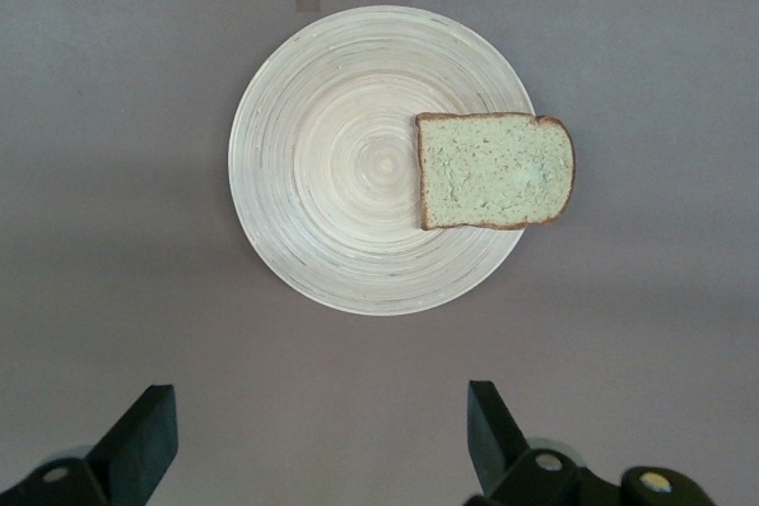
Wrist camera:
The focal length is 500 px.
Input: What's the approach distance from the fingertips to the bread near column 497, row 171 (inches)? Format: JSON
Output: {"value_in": 12.1}
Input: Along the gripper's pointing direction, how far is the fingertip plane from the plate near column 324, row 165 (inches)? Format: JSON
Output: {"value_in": 13.7}
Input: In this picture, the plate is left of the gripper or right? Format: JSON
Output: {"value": "left"}
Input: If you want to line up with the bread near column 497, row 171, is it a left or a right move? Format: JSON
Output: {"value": "right"}
